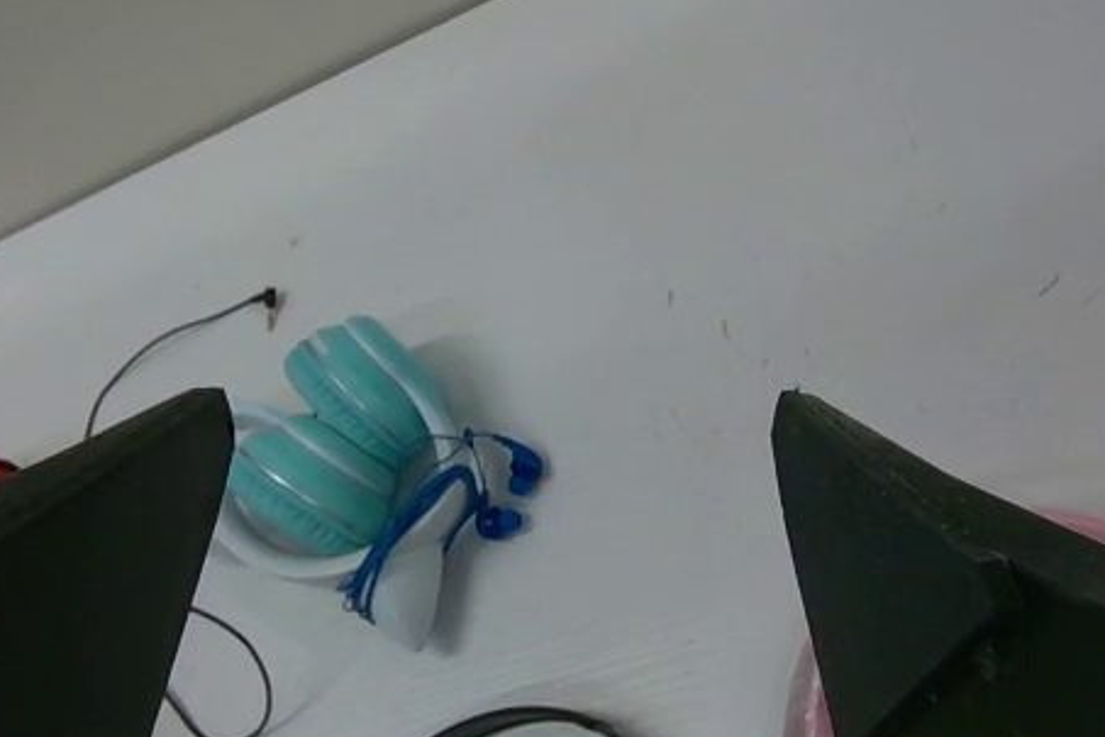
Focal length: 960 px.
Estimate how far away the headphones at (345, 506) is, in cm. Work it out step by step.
Real size ≈ 11.5 cm
Opposite edges: (289, 575), (441, 390)
Size in the image = √((441 - 289)² + (575 - 390)²) = 239 px
Depth = focal length · real size / size in the image = 960 · 11.5 / 239 = 46.2 cm
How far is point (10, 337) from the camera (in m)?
0.733
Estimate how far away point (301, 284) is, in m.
0.631
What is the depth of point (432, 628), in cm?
47.1
